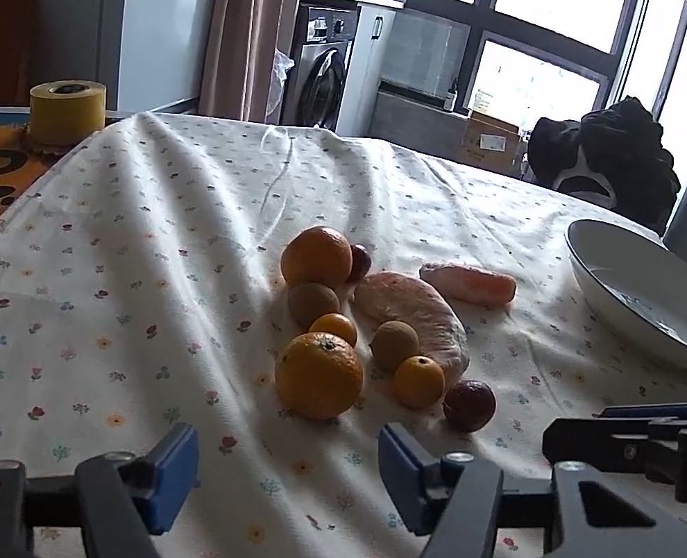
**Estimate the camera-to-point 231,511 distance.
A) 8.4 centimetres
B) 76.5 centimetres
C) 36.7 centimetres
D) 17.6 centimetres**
D

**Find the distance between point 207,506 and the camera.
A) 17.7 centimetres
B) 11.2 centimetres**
A

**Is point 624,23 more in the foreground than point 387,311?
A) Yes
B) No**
B

